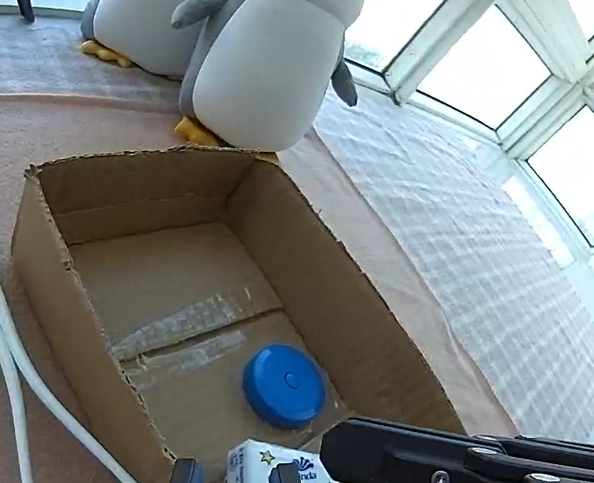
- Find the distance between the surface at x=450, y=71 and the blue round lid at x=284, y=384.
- 1018 millimeters
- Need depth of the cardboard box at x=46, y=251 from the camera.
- 188 millimeters
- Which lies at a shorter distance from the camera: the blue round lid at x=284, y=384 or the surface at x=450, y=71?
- the blue round lid at x=284, y=384
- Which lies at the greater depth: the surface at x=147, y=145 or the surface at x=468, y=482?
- the surface at x=147, y=145
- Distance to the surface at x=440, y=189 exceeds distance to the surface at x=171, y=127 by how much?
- 323 millimeters
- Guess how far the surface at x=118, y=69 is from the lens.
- 442 millimeters
